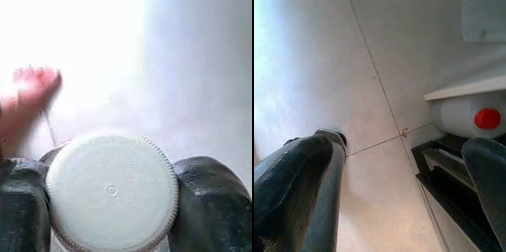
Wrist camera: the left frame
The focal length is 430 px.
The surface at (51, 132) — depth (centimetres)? It's about 76.6 centimetres away.
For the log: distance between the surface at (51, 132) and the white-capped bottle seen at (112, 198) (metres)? Just about 0.693 metres.
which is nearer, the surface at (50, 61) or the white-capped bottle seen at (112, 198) It looks like the white-capped bottle seen at (112, 198) is nearer.
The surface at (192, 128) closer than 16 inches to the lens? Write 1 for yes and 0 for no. 0
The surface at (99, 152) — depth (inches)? Its depth is about 3.5 inches.
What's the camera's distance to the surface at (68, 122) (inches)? Somewhere near 30.2 inches.
